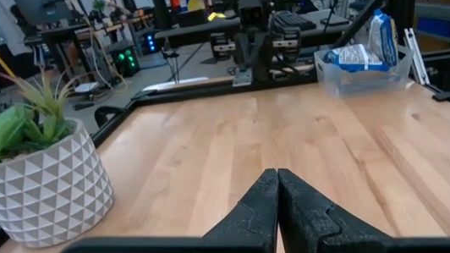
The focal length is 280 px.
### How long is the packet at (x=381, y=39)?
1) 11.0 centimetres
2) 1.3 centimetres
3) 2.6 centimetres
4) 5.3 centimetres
1) 11.0 centimetres

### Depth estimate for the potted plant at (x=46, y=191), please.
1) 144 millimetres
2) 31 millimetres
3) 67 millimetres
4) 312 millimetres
4) 312 millimetres

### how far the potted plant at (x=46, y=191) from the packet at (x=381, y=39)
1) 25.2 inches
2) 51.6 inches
1) 25.2 inches

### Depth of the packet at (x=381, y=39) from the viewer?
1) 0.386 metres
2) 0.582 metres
2) 0.582 metres

